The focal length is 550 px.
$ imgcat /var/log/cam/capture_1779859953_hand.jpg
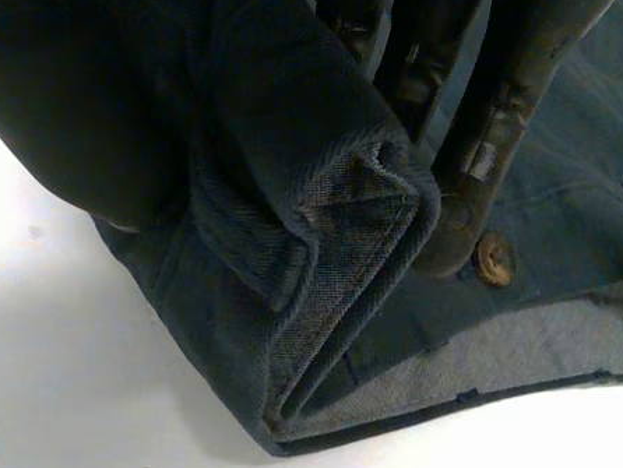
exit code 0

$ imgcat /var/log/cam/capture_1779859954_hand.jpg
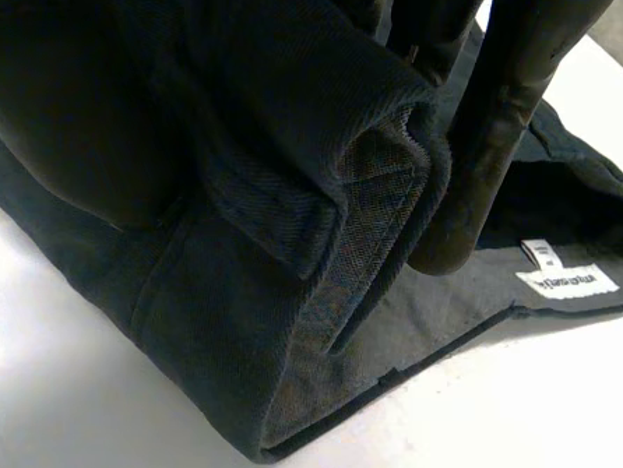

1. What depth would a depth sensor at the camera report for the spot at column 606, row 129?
The spot at column 606, row 129 appears at a camera distance of 0.460 m.
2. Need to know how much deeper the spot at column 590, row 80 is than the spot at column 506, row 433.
The depth gap between the spot at column 506, row 433 and the farther spot at column 590, row 80 is 0.334 m.
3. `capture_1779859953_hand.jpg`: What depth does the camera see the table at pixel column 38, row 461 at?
In camera coordinates, the table at pixel column 38, row 461 has a depth of 0.121 m.
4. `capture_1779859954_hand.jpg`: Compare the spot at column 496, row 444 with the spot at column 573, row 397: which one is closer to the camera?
Of the spot at column 496, row 444 and the spot at column 573, row 397, the shallower in depth is the spot at column 496, row 444.
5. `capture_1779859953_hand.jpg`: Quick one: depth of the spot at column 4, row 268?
In camera coordinates, the spot at column 4, row 268 has a depth of 0.137 m.
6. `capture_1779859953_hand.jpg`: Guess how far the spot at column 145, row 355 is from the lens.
Seen from the camera, the spot at column 145, row 355 lies at a depth of 0.142 m.
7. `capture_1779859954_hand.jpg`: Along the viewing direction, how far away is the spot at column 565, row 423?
The camera is separated from the spot at column 565, row 423 by 0.217 m.
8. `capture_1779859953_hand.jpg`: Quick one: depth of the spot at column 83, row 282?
The estimated depth of the spot at column 83, row 282 from the camera is 0.143 m.
